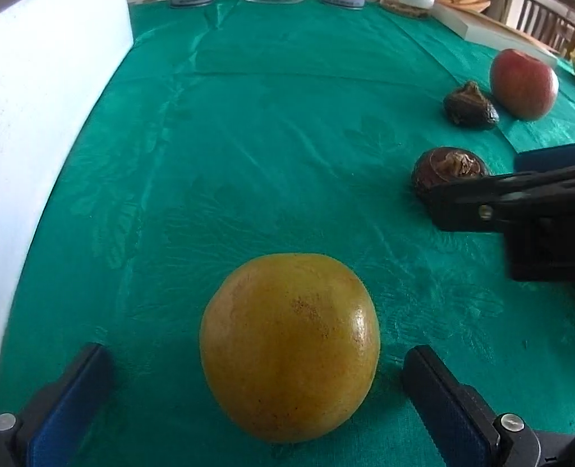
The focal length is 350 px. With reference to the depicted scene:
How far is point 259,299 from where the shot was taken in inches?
3.07

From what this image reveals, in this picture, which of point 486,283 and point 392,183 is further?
point 392,183

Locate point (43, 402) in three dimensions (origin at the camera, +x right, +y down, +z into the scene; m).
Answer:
(-0.063, 0.044, 0.066)

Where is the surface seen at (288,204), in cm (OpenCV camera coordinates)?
(0.0, -1.3, 15.6)

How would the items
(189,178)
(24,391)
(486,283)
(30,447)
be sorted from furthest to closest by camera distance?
(189,178)
(486,283)
(24,391)
(30,447)

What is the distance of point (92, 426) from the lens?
8.9 cm

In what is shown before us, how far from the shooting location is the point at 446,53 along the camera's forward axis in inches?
12.82

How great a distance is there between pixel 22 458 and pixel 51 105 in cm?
17.4

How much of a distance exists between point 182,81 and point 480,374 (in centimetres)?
25.4

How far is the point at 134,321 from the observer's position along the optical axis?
11.5cm

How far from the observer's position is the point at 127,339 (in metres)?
0.110

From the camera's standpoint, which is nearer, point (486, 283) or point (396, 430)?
point (396, 430)

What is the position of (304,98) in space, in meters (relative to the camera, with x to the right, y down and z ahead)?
(0.013, -0.090, 0.219)

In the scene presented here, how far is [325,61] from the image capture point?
265mm

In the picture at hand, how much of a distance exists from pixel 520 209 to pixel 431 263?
6.8 centimetres

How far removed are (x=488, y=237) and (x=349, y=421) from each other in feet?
0.376

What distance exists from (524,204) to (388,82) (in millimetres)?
209

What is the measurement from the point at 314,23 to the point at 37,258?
1.163ft

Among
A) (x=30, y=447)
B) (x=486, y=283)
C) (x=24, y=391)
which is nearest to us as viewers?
(x=30, y=447)

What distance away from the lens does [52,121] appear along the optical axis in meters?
0.151

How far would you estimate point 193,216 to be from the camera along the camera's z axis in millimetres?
149

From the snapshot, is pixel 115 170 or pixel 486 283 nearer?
pixel 486 283

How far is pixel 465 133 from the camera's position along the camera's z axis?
214 mm
